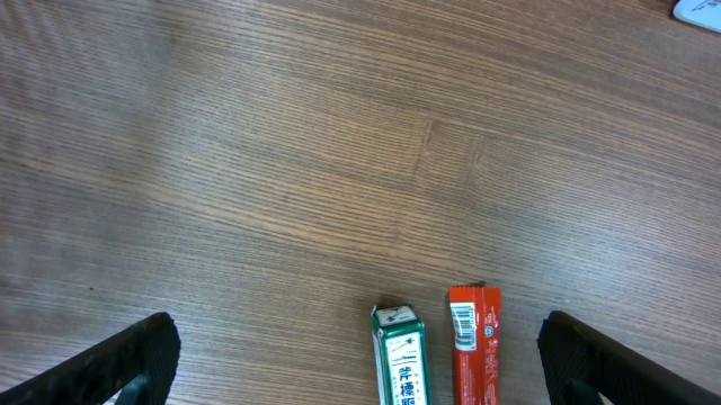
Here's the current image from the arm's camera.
### In image terms, is the green box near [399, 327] left of the end effector?
no

### I'm aiming for the long red packet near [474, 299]: left or right from here?
right

### What is the projected distance from the fingertips to the green box along the approach direction (cm)?
9.6

### Camera-to-long red packet range (cm)?
24.7

